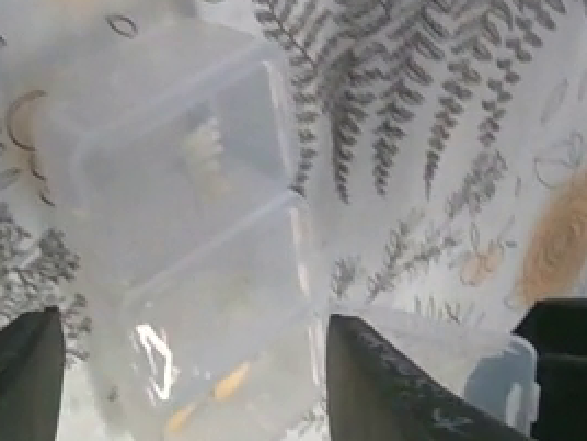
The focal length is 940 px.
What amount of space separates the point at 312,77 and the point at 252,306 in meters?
0.05

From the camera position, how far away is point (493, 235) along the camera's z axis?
266mm

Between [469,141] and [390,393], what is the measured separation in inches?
5.47

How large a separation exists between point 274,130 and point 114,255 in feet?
0.11

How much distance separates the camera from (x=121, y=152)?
0.13 meters

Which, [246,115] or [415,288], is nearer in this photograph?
[246,115]

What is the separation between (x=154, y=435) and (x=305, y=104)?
0.07 meters

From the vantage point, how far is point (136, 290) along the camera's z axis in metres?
0.14

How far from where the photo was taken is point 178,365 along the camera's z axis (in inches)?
6.40

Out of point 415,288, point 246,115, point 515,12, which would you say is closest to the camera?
point 246,115

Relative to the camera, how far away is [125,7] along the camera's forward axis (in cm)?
14.9

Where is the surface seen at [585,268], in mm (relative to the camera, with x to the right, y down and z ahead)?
(94, 16, 317)

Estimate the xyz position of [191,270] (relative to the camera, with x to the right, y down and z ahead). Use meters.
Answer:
(-0.017, 0.008, 0.152)

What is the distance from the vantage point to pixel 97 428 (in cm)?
18.6

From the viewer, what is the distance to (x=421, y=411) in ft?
0.34

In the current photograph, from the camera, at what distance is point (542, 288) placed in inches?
11.85

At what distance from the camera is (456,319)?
0.889 ft

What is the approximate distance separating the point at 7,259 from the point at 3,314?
0.01 m

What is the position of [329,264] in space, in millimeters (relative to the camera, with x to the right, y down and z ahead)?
(8, 10, 217)

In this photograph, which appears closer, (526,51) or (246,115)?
(246,115)

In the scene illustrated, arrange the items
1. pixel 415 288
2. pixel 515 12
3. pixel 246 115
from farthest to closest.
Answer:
pixel 415 288, pixel 515 12, pixel 246 115

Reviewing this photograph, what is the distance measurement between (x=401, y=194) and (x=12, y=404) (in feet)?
0.44
